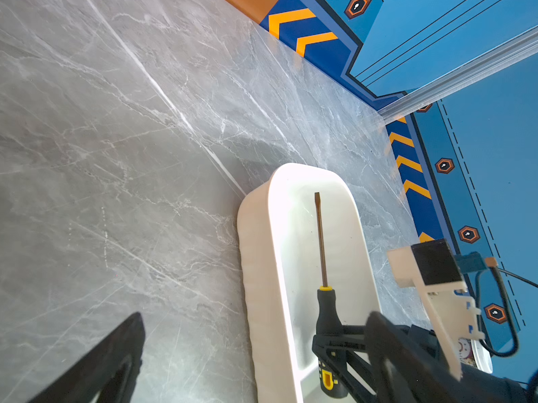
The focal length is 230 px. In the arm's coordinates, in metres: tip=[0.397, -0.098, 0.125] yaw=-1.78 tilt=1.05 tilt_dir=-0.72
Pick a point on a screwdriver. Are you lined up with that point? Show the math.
Screwdriver: at (321, 243)
Where the gripper would land if lowered vertically: (157, 314)
Offset right in the picture ~ 0.168 m
Offset up in the picture ~ 0.066 m
Picture right, in the arm's axes = (cos(yaw), sin(yaw)) = (cos(-1.78), sin(-1.78)) = (-0.208, -0.978)
Picture up, in the arm's axes = (-sin(yaw), cos(yaw)) = (0.978, -0.208)
Move = offset right * picture right + offset up * picture up = 0.168 * (-0.208, -0.978) + 0.066 * (0.978, -0.208) = (0.030, -0.178) m
New position = tip + move = (0.397, -0.098) + (0.030, -0.178) = (0.427, -0.276) m
Distance to move = sqrt(0.030**2 + (-0.178)**2) = 0.181 m
Lined up (within 0.02 m)? 0.181 >= 0.02, so no
